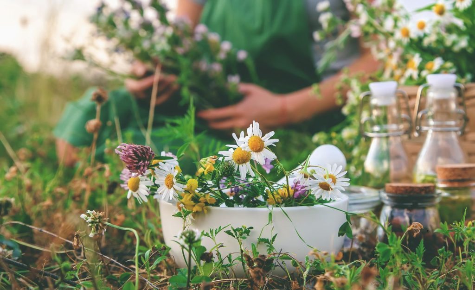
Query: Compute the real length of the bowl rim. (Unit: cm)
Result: Around 14.7 centimetres.
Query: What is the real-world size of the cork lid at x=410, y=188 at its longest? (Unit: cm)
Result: Around 4.3 centimetres.
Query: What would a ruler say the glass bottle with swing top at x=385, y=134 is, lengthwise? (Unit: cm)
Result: Around 10.9 centimetres.
